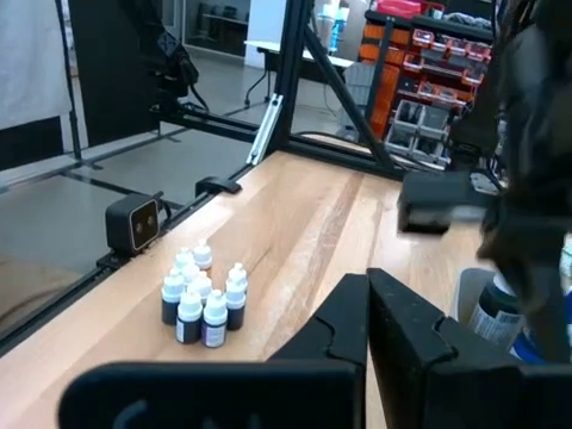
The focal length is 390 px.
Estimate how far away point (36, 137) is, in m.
2.114
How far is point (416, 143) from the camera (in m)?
2.319
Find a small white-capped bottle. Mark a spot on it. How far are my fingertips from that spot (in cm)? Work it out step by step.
Where the fingertips would meet: at (365, 283), depth ~ 10.9 cm
Small white-capped bottle: at (216, 314), depth ~ 29.4 cm
Forward = object depth - fingertip depth = 29.4 - 10.9 = 18.5 cm
Right of the fingertips ~ -9.6 cm
Down from the fingertips ~ 5.5 cm
Distance = sqrt(forward**2 + right**2 + down**2) = sqrt(18.5**2 + (-9.6)**2 + 5.5**2) = 21.6 cm
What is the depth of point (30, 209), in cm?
183.0
